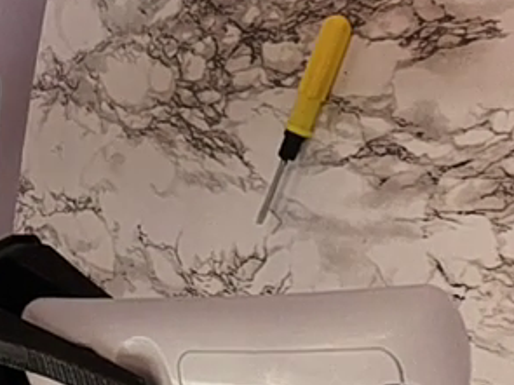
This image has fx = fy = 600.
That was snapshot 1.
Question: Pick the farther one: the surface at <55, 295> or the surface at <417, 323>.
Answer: the surface at <55, 295>

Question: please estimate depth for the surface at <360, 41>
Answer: around 37.8 centimeters

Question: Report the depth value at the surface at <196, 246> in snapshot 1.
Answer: around 46.9 centimeters

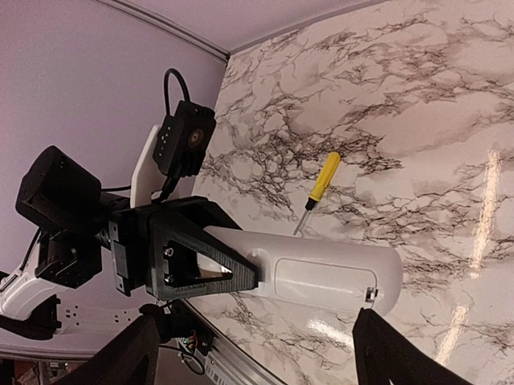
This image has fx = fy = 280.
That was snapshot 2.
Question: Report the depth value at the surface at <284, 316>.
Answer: around 43.1 centimeters

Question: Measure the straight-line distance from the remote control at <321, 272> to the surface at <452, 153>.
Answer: around 27.1 centimeters

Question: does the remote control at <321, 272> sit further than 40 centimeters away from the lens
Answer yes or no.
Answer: no

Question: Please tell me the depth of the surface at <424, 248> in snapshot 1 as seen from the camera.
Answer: around 34.1 centimeters

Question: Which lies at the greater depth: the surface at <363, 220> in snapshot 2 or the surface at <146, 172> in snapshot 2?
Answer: the surface at <363, 220> in snapshot 2

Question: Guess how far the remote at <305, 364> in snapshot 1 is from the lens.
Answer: around 14.6 centimeters

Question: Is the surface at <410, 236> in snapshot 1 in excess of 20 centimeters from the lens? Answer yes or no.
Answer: yes

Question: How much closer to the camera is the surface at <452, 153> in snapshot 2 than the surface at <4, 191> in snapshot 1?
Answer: 40.8 centimeters

